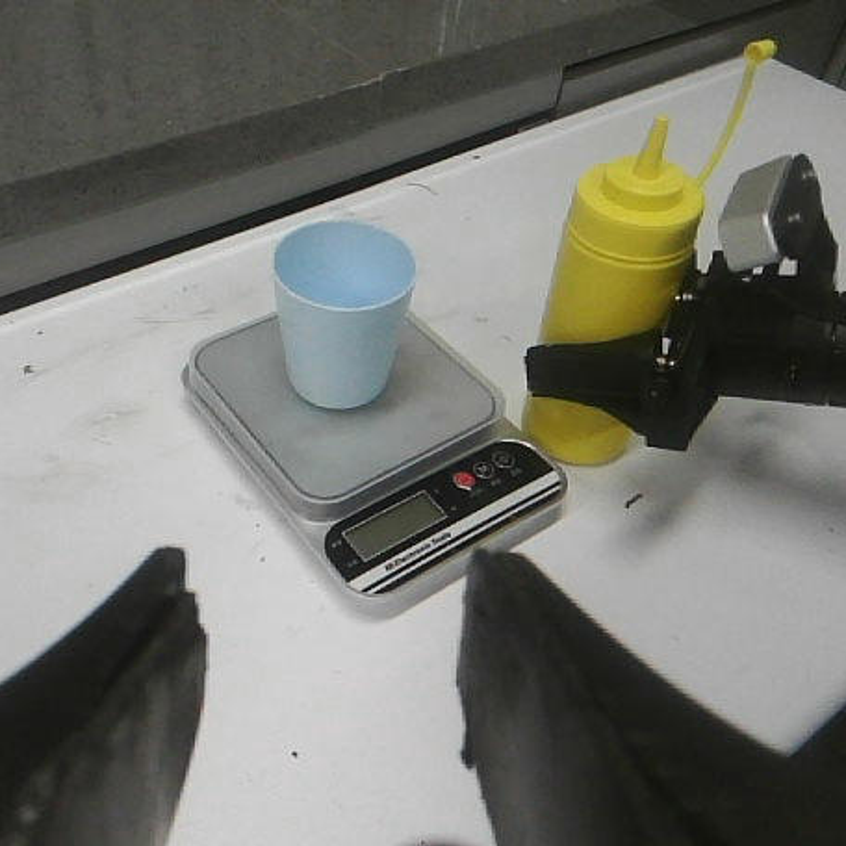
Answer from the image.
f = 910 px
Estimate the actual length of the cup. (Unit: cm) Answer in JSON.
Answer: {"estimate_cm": 10.0}
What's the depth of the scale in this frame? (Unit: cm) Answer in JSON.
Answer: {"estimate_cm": 48.9}
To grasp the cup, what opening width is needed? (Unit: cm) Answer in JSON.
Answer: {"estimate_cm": 6.3}
